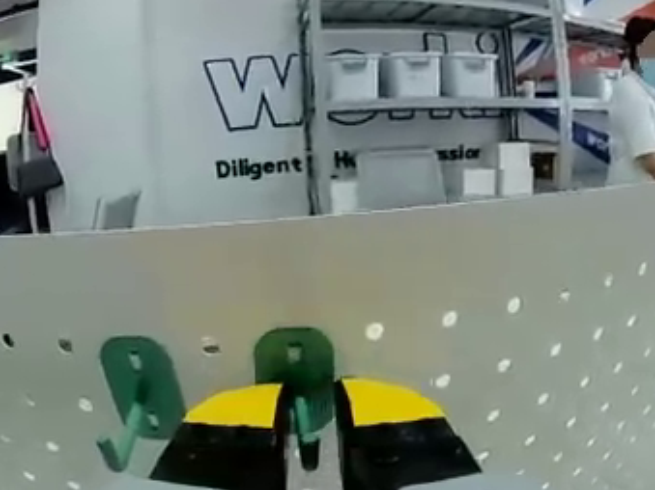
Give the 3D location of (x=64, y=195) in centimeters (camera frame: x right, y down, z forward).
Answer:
(-155.9, -24.9, 205.9)

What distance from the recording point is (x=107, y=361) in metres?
0.117

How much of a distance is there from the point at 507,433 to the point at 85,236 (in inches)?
7.06

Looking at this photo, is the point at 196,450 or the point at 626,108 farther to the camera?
the point at 626,108

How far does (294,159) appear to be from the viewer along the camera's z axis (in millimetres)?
2488

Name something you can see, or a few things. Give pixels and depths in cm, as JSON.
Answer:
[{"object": "white perforated mounting plate", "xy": [449, 298], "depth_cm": 12.8}]

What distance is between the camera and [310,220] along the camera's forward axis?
0.114 m

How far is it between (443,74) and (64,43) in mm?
2198

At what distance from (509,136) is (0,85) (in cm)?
400.8

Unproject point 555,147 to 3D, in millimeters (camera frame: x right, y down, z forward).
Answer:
(1654, -646, 2556)

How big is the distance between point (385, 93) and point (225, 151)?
3.409 ft

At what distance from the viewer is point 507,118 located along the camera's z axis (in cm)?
262.5

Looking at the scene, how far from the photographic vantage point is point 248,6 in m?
2.184

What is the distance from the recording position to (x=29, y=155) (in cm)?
185.4

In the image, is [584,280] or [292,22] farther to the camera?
[292,22]

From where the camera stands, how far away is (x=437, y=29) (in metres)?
2.403

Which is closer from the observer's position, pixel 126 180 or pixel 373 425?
pixel 373 425

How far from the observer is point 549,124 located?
2.652m
